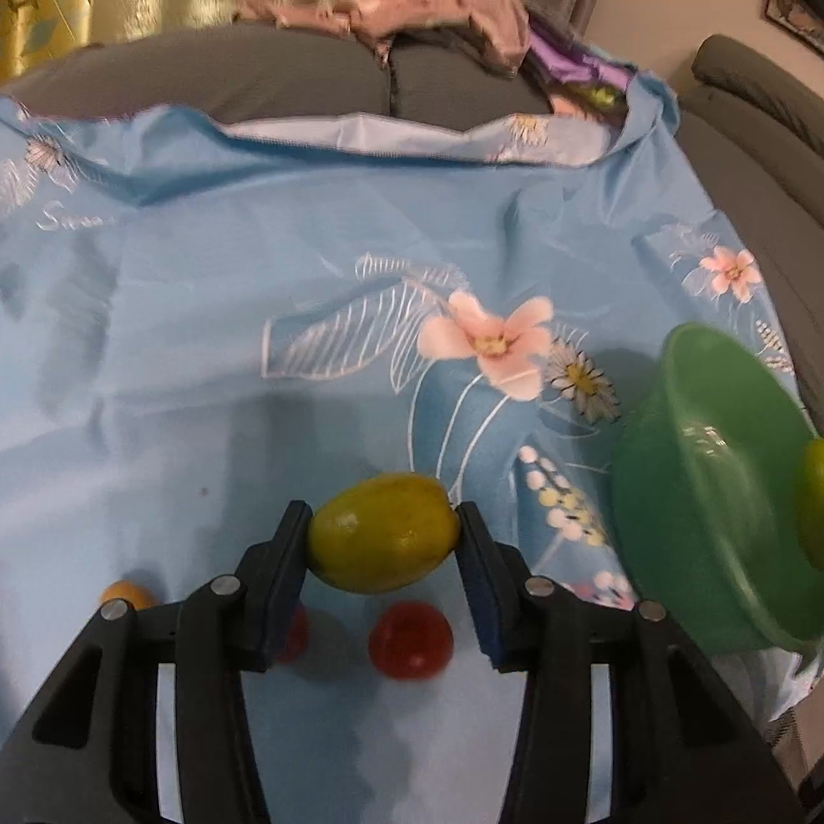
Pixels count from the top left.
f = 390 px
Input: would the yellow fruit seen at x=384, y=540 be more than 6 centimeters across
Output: No
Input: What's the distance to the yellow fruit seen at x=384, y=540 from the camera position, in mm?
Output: About 97 millimeters
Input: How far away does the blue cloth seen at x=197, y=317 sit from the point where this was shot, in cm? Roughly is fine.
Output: About 19 centimeters
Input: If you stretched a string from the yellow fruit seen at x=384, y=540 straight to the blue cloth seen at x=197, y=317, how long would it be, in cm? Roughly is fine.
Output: About 17 centimeters
